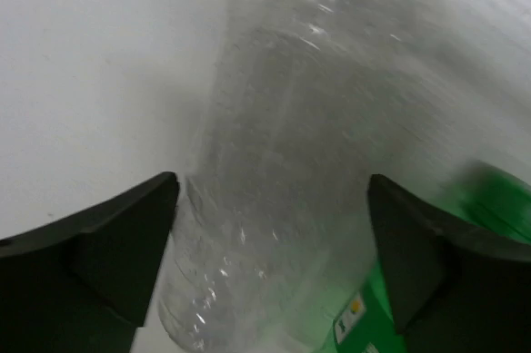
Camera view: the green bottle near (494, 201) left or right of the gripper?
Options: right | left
right

